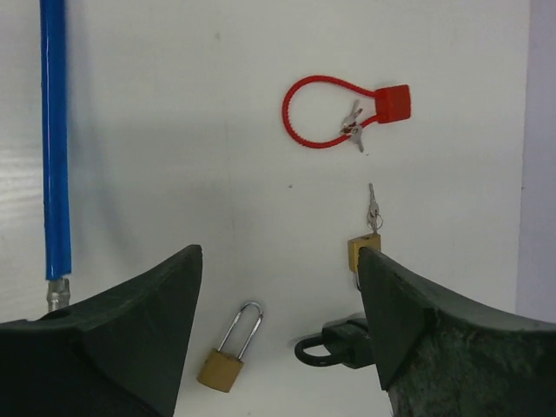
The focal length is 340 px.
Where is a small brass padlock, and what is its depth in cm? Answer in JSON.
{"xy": [221, 369], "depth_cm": 26.5}
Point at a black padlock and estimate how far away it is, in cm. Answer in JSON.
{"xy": [344, 338], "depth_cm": 30.3}
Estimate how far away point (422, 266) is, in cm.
39.8
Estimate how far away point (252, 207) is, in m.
0.28
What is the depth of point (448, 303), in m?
0.08
